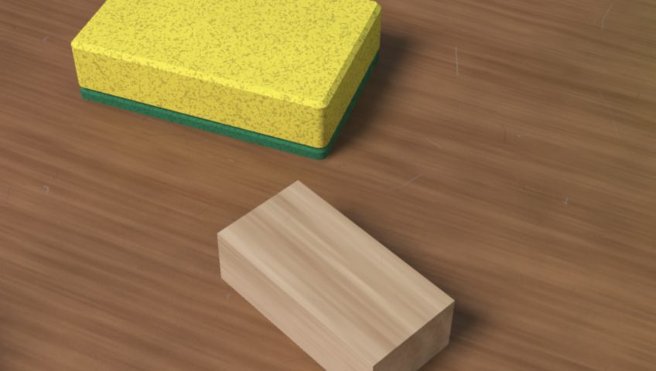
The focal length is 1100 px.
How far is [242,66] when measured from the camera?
1.471ft

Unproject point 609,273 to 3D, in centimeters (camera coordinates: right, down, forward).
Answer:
(10.6, 3.3, 41.4)

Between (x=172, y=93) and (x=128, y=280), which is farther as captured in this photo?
(x=172, y=93)

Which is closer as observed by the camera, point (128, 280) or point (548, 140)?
point (128, 280)

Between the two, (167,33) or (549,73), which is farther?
(549,73)

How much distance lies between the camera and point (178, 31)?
0.465 meters

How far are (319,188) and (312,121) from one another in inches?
1.08

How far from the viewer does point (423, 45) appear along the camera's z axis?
20.06 inches

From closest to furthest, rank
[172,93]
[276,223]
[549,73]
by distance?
1. [276,223]
2. [172,93]
3. [549,73]

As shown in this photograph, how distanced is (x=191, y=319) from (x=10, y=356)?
0.064 m

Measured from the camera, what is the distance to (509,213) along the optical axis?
17.14 inches

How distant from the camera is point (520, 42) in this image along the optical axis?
0.511 metres

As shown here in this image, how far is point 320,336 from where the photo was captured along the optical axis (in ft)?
1.221

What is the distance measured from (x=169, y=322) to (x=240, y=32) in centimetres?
13.4

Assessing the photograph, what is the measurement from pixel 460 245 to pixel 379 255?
0.049 metres

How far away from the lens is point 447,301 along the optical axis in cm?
37.3

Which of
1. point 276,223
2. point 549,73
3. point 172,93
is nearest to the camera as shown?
point 276,223

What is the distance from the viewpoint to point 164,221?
431 millimetres

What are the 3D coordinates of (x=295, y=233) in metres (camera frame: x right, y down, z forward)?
(-0.011, 0.017, 0.394)

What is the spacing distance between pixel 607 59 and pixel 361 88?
0.379 ft

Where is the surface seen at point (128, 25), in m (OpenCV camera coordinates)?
(-0.085, -0.068, 0.467)

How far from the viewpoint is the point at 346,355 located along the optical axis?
364 millimetres

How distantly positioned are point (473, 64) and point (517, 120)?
1.59 inches
